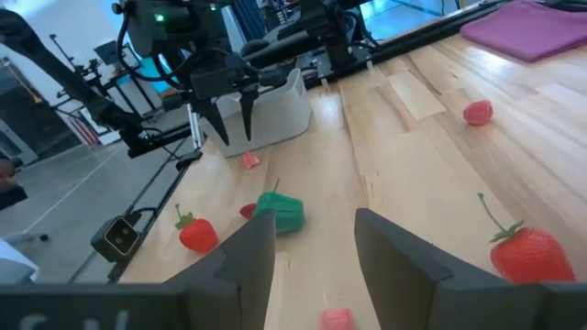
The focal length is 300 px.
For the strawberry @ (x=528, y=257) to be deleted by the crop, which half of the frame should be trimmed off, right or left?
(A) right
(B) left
A
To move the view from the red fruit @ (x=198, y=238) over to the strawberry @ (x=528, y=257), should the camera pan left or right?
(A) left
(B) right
B
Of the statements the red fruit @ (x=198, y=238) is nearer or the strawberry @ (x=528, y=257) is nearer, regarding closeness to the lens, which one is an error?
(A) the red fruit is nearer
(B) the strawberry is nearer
A
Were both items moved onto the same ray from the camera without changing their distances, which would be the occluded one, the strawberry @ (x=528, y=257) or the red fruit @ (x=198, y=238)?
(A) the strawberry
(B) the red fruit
B
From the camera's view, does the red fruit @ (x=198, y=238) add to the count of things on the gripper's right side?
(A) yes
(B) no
B
